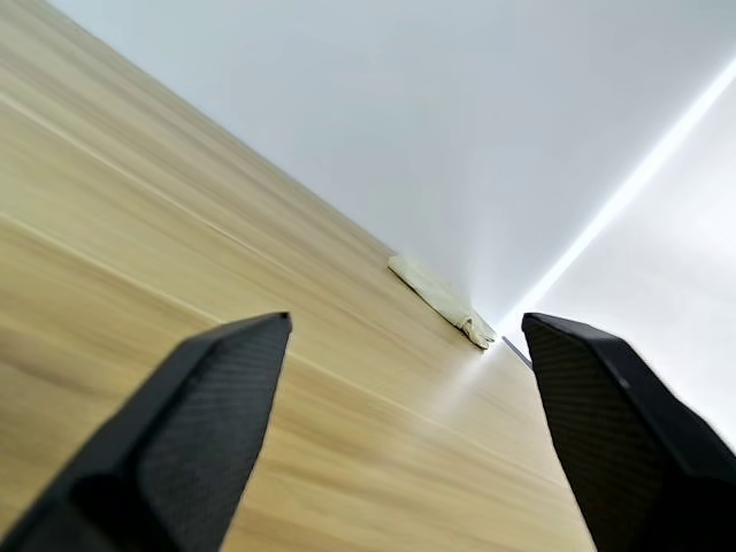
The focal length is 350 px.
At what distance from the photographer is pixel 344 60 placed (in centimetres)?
54.4

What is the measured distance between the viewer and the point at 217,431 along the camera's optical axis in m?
0.068

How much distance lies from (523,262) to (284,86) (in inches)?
23.77

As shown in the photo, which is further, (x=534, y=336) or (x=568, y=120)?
(x=568, y=120)

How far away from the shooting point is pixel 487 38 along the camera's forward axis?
0.576 metres

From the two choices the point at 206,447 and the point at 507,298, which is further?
the point at 507,298

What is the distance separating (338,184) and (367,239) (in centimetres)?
11.3

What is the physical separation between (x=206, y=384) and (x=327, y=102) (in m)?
0.603

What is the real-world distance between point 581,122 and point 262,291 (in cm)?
74.4

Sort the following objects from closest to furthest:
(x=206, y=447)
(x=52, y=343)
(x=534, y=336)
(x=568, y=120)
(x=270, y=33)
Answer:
1. (x=206, y=447)
2. (x=534, y=336)
3. (x=52, y=343)
4. (x=270, y=33)
5. (x=568, y=120)

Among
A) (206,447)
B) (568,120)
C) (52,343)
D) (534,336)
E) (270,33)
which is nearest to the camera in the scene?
(206,447)

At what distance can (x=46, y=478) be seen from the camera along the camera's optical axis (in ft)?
0.320

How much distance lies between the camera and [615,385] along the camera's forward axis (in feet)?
0.198

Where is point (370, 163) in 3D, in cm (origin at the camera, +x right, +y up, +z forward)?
(-0.3, 23.6, 62.8)

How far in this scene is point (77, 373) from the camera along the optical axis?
0.126 meters

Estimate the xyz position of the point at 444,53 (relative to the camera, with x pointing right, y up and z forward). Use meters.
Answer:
(0.117, 0.395, 0.571)

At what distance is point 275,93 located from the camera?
21.45 inches

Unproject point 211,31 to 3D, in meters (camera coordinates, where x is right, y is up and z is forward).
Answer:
(-0.228, 0.372, 0.491)

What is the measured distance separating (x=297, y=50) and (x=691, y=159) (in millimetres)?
806

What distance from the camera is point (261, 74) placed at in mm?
528

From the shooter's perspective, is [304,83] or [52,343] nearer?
[52,343]

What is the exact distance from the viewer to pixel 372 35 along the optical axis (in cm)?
53.7

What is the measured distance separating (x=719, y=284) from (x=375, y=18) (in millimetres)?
784
